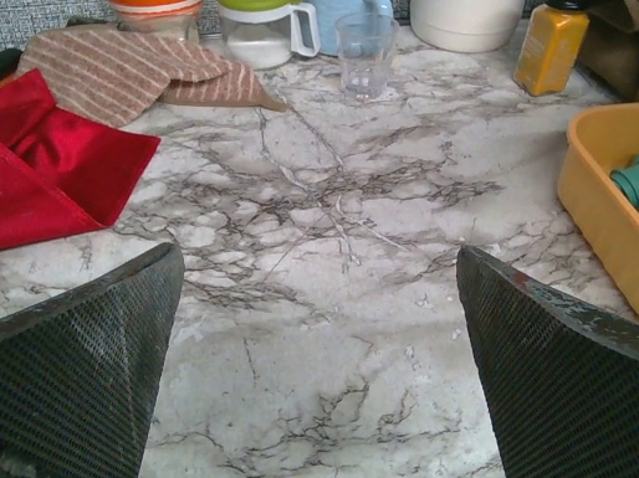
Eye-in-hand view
<question>Please report the left/right offset of the red cloth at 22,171 from the gripper. (Unit: cm)</question>
<answer>Left 21.6 cm</answer>
<question>Please report the left/right offset of the orange basket at 609,134 from the gripper. (Unit: cm)</question>
<answer>Right 24.4 cm</answer>
<question>Along the approach vector, what's the offset from the TCP to the red cloth in cm?</question>
<answer>16.0 cm</answer>
